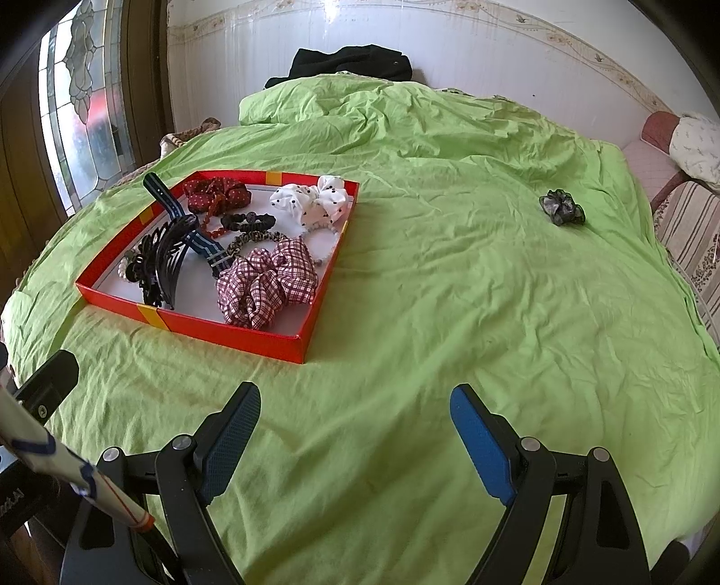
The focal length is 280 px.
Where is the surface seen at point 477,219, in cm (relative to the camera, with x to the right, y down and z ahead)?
(17.7, -13.2, 35.7)

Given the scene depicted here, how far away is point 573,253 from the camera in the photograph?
0.338 metres

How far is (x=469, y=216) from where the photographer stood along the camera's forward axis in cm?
36.0

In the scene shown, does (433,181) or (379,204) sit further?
(433,181)

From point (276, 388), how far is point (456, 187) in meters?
0.440

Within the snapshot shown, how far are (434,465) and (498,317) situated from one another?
5.91 inches

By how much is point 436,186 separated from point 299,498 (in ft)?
1.530

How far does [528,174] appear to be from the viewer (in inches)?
18.00

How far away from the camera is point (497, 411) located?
0.541ft

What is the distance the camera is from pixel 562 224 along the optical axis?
403 mm

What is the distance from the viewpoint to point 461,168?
0.466 meters

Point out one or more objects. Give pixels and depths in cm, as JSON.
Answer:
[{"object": "bed", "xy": [405, 315], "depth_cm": 22.5}, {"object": "dark scrunchie", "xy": [563, 208], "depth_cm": 39.0}]

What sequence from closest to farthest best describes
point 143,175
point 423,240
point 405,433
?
point 405,433 < point 423,240 < point 143,175

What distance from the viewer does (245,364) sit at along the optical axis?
0.589ft

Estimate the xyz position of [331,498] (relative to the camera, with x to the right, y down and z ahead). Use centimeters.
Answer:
(-1.3, 10.0, 12.2)

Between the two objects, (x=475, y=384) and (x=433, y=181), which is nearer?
(x=475, y=384)

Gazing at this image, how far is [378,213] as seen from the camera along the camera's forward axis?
343 millimetres

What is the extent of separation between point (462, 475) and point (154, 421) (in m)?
0.199
